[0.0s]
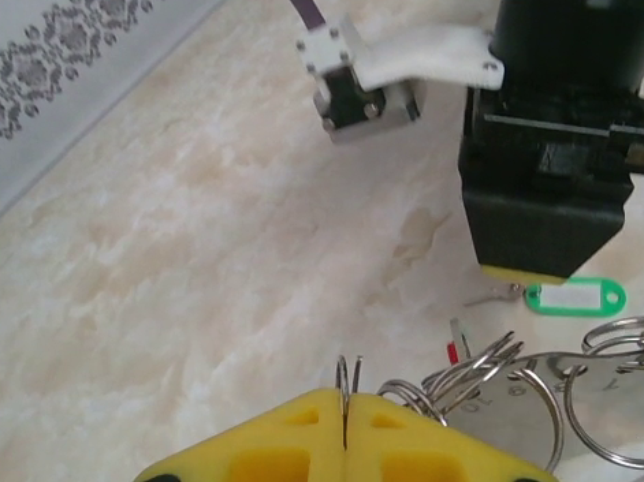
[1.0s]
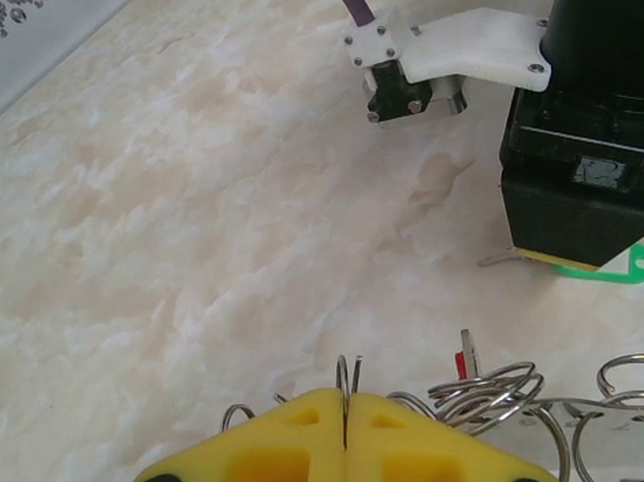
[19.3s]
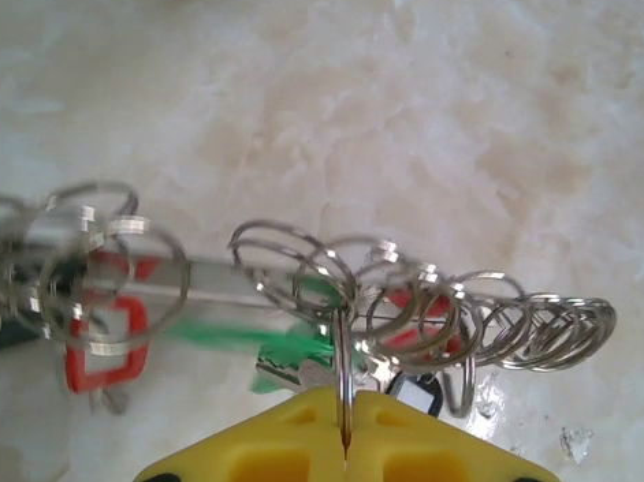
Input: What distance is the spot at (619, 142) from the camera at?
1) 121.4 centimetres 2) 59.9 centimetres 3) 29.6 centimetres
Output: 3
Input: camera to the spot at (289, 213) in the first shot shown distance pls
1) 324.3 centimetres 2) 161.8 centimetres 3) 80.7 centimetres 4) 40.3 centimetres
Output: 4
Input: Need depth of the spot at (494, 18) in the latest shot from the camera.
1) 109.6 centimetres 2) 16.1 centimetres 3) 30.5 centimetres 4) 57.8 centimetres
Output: 3
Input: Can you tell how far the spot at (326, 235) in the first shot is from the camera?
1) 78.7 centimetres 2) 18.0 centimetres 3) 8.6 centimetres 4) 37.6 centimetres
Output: 4
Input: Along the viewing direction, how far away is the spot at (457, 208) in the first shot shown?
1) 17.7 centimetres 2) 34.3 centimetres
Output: 2
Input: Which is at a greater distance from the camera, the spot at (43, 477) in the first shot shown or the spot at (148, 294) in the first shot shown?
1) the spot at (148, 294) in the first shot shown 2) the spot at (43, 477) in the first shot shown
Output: 1
